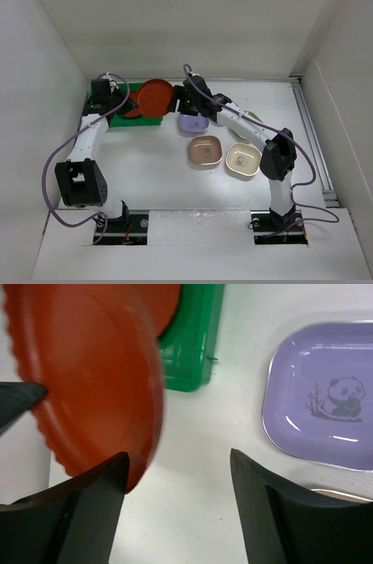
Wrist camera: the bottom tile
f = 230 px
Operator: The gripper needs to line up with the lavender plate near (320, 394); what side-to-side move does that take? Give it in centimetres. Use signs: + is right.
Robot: 16.0
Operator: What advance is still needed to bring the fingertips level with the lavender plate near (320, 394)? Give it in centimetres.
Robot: 11.6
